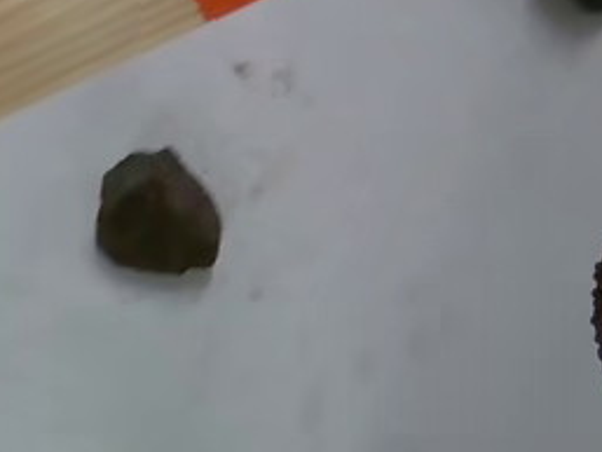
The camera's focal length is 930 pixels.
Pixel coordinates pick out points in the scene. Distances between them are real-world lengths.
> Next, the distance between pixel (546, 55) and pixel (471, 179). Reply in plain English.
Measured in 3D, the distance from pixel (546, 55) to pixel (471, 179) is 0.034 metres.
> How far back from the lens is pixel (193, 160)? Reply in plain English.
Pixel (193, 160) is at a depth of 0.202 metres.
> Along the viewing direction, how far away is pixel (471, 179)? Reply in plain English.
From the lens, pixel (471, 179) is about 0.219 metres away.
> Distance of pixel (158, 303) from the lens? Reply in plain English.
Measured from the camera, pixel (158, 303) is 0.199 metres away.
> Is the separation between pixel (495, 36) and the camera under 0.5 metres?
yep
> Estimate the camera's range to pixel (427, 214). Reply in plain English.
Pixel (427, 214) appears at a camera distance of 0.216 metres.
> How far does pixel (495, 36) sit from pixel (427, 214)? Reply in plain English.
A string stretched from pixel (427, 214) to pixel (495, 36) would measure 0.044 metres.
